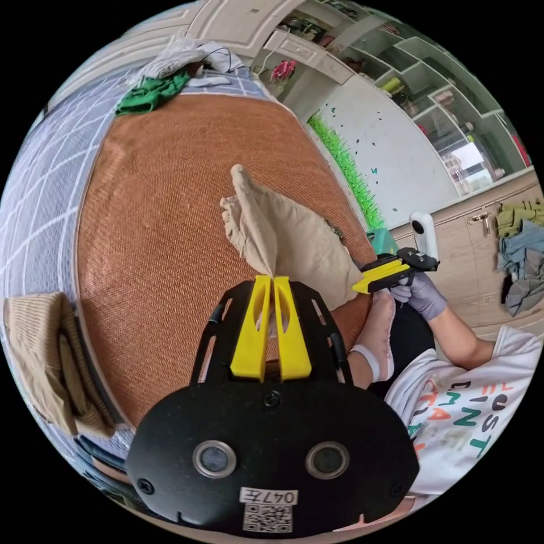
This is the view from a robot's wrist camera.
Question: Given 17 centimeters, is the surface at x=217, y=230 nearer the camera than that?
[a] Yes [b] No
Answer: b

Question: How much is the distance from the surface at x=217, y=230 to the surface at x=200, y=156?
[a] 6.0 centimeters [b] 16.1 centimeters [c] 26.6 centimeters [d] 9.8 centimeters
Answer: c

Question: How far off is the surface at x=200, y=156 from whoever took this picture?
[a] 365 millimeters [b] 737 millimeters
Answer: a

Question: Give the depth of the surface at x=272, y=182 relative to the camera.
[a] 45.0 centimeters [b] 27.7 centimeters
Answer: a

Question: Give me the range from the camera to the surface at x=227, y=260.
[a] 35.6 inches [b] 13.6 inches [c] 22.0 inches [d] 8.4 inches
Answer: b

